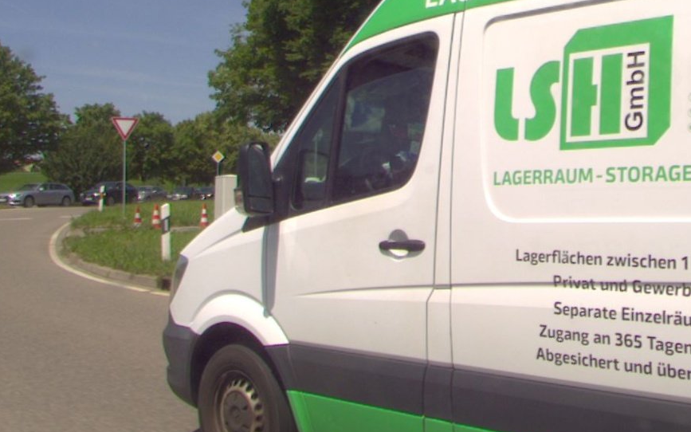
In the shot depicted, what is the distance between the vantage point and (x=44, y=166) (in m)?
72.5

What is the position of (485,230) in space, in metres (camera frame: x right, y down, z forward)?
(0.54, 0.06, 2.98)

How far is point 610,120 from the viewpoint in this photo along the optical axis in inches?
104

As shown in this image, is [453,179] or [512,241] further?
[453,179]

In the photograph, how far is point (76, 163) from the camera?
237ft

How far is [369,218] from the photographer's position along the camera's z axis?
11.4 feet

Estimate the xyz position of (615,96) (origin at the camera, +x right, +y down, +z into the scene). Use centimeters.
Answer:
(95, -40, 261)

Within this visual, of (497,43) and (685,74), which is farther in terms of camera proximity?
(497,43)

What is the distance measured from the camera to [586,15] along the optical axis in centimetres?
275

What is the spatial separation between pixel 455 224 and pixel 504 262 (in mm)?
264

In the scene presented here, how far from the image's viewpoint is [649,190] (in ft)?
8.25

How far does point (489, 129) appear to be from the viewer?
9.85 feet

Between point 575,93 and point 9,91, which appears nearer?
point 575,93

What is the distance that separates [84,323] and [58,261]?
8.17 metres

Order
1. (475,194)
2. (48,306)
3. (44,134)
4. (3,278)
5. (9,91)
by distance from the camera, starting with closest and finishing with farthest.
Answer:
(475,194) < (48,306) < (3,278) < (9,91) < (44,134)

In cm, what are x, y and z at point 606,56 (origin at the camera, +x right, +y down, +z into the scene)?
(93, -55, 267)

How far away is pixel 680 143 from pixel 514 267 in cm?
76

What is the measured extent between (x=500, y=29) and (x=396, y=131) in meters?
0.57

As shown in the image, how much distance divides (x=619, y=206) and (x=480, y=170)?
2.01ft

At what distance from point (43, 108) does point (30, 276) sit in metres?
45.5

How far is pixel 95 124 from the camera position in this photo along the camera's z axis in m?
73.6

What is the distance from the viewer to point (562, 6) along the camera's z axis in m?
2.80

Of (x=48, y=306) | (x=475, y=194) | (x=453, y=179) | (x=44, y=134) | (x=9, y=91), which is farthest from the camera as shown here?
(x=44, y=134)
